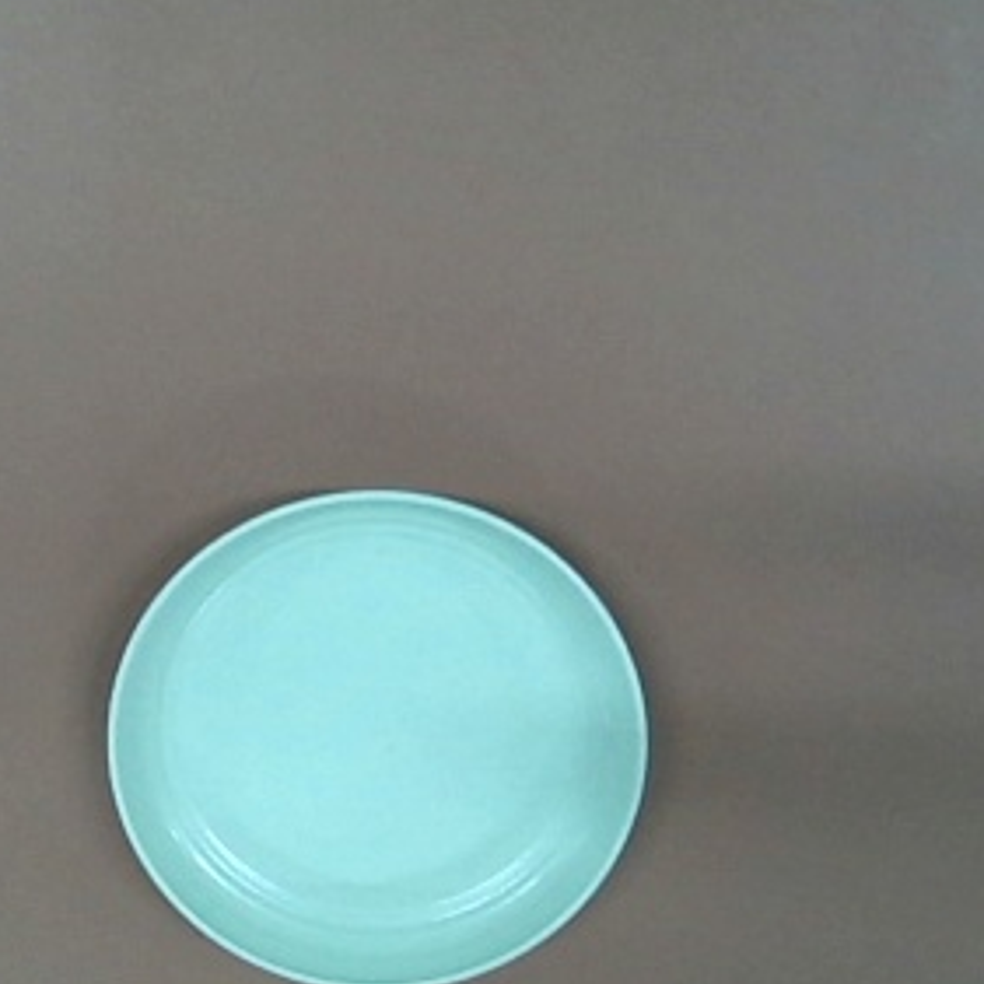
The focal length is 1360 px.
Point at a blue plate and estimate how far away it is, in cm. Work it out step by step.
Pixel: (376, 712)
Edges: (110, 740), (646, 740)
Apparent span = 646 - 110 = 536 px
Physical span ≈ 19.8 cm
Depth = focal length × physical span / apparent span = 1360 × 19.8 / 536 = 50.2 cm
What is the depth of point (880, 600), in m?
0.500
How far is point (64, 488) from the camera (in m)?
0.501
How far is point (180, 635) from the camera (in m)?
0.503
